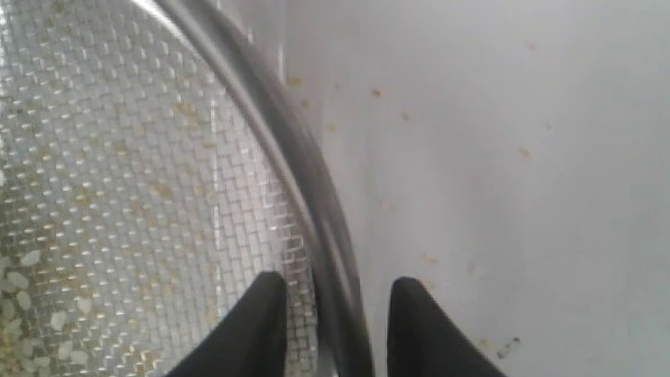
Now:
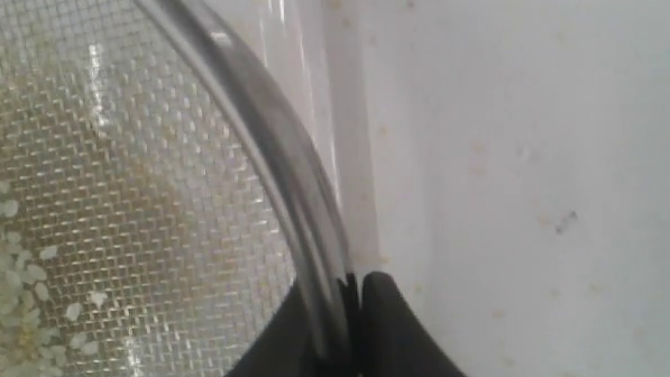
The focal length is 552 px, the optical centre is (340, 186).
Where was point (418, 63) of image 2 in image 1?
[377, 159]
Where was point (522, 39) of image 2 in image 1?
[490, 149]
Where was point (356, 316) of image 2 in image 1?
on the gripper
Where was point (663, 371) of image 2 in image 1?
out of view
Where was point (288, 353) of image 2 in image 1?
on the gripper
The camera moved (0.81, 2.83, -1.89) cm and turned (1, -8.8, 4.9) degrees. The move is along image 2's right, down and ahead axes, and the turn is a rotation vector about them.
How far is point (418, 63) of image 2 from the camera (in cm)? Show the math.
Same point in image 1: (377, 159)
Lens distortion: small
Corrected for the turn = (377, 159) rotated by (-1, 8.8, -4.9) degrees = (461, 161)
Parallax in y = 161 − 63 = 98 px
Pixels from centre = 161 − 186 = -25 px
Depth = (focal length × move down − pixels from centre × move ahead) ÷ parallax = (552 × 2.83 − (-25) × (-1.89)) ÷ 98 = (1562.16 − 47.25) ÷ 98 = 1514.91 ÷ 98 = 15.5 cm
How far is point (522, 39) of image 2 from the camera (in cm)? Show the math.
Same point in image 1: (490, 149)
Lens distortion: small
Corrected for the turn = (490, 149) rotated by (-1, 8.8, -4.9) degrees = (582, 140)
Parallax in y = 140 − 39 = 101 px
Pixels from centre = 140 − 186 = -46 px
Depth = (focal length × move down − pixels from centre × move ahead) ÷ parallax = (552 × 2.83 − (-46) × (-1.89)) ÷ 101 = (1562.16 − 86.94) ÷ 101 = 1475.22 ÷ 101 = 14.6 cm
